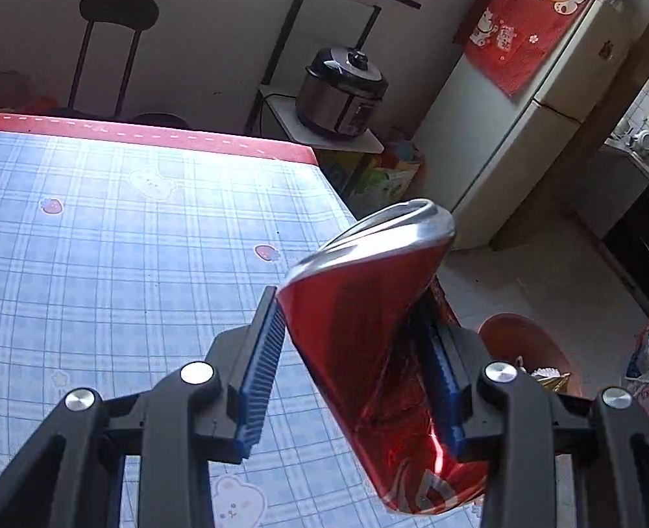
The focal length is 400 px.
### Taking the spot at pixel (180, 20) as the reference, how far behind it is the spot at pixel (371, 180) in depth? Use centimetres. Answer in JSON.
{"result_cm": 58}

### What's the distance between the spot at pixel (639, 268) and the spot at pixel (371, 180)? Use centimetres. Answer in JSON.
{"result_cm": 251}

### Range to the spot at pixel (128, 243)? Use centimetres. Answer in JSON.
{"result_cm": 41}

